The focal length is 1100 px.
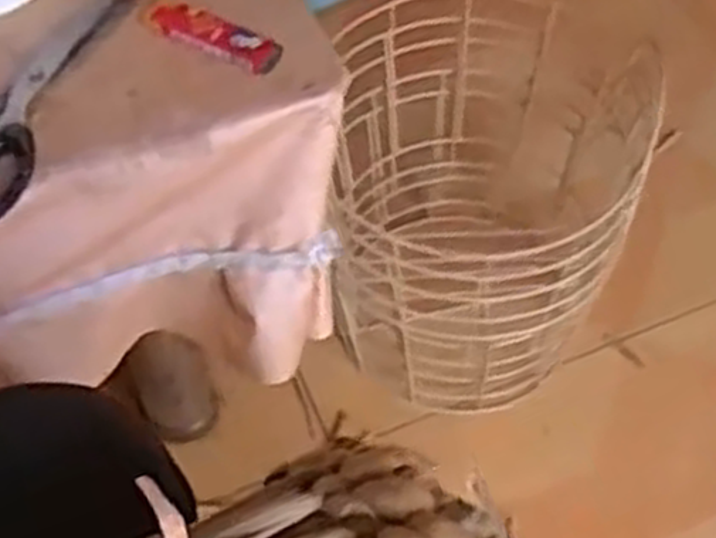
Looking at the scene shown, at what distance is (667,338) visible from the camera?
1006mm

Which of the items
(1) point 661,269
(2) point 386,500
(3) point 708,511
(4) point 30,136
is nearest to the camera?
(2) point 386,500

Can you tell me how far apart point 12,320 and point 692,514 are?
57.3 centimetres

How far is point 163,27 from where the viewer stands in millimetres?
637

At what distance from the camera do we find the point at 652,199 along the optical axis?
1086 mm

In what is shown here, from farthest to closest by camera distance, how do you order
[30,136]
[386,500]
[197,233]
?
[197,233]
[30,136]
[386,500]

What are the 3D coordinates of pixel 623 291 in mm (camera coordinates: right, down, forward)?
(252, 22, 1031)

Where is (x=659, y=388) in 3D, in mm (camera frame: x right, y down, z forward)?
(273, 108, 980)

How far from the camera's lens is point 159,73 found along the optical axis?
615 millimetres

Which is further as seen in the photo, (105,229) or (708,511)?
(708,511)

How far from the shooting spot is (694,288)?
1.033m

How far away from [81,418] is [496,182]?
0.663 m

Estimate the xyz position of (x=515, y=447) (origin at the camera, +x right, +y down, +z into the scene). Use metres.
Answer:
(0.137, 0.155, 0.953)

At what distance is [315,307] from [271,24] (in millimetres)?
175

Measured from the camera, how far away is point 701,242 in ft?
3.472

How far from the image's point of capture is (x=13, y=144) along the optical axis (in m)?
0.575

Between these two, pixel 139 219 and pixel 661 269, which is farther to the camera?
pixel 661 269

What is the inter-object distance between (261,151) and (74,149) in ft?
0.321

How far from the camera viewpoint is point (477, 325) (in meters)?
0.820

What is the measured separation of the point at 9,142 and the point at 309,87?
15.5 centimetres

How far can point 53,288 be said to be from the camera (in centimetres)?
62.4

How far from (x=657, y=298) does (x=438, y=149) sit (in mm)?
251

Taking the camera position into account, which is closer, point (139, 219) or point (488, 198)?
point (139, 219)
